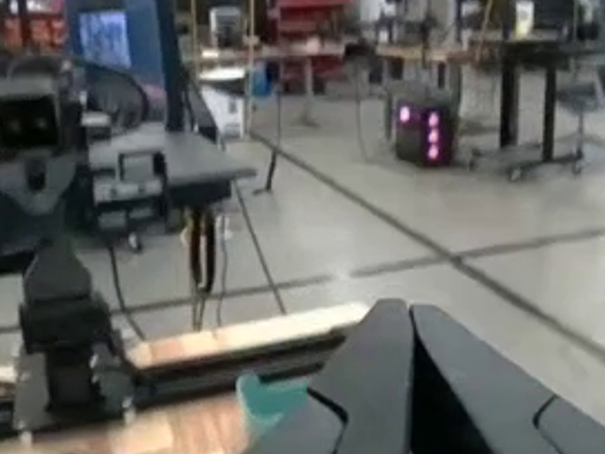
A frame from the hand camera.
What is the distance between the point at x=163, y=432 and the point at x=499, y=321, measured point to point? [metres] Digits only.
2.4
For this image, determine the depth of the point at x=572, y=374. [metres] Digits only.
2.6
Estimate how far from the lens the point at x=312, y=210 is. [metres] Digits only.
4.5
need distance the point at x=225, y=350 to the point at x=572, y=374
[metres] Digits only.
2.0
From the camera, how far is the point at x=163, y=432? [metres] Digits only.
0.8
